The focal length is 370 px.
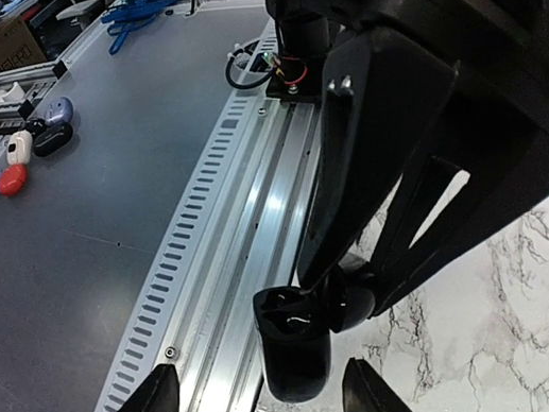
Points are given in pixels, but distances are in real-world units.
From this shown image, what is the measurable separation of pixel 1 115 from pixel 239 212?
53.3 centimetres

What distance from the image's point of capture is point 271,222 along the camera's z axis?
1.081 ft

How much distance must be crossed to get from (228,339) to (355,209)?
0.217 metres

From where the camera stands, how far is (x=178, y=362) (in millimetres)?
267

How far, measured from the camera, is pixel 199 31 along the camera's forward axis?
1.838ft

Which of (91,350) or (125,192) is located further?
(125,192)

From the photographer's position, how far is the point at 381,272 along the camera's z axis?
0.117 m

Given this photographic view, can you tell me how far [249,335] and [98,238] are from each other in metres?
0.193

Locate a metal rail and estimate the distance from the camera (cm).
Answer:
(246,241), 32.3 cm

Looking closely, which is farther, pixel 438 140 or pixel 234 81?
pixel 234 81

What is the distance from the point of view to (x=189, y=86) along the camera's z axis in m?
0.470

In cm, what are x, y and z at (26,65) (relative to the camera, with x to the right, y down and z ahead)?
(-175.1, -99.1, 204.1)

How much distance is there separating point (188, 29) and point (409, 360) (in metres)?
0.588

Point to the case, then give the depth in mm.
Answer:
[294,353], 99 mm

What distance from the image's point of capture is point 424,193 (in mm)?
127

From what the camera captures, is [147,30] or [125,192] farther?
[147,30]

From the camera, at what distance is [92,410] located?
25.1 cm

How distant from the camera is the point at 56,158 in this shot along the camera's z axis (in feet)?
1.436

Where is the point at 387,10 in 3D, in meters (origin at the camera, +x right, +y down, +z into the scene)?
(0.024, -0.041, 0.067)
